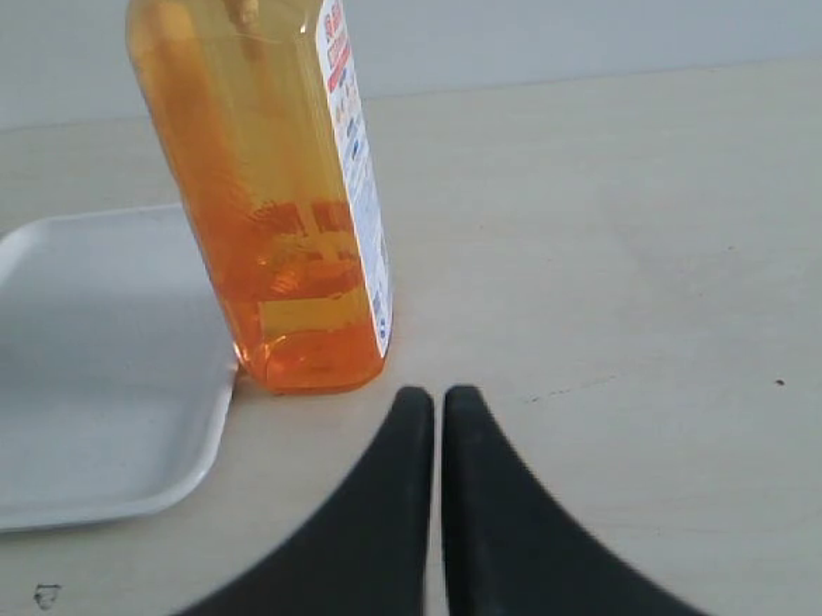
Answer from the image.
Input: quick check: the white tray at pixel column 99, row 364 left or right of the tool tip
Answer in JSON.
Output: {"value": "left"}
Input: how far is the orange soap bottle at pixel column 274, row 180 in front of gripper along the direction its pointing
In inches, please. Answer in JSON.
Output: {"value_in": 7.1}
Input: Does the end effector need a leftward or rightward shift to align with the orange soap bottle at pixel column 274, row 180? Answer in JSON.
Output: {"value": "left"}
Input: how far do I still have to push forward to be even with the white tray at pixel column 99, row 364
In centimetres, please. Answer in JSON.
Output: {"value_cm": 24.6}
